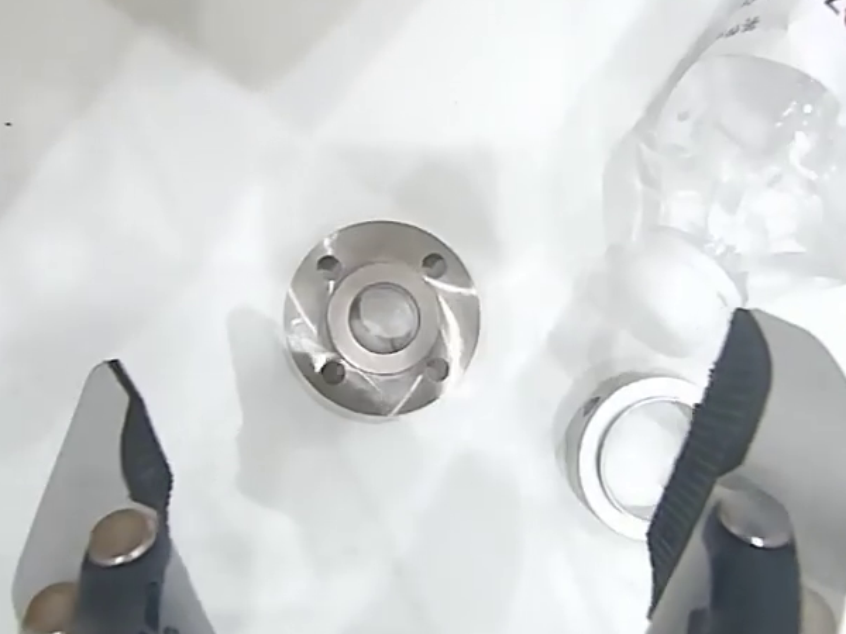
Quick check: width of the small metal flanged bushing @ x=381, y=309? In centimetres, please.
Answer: I'd estimate 5.5 centimetres.
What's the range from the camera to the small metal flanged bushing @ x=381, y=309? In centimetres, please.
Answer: Looks like 19.6 centimetres.
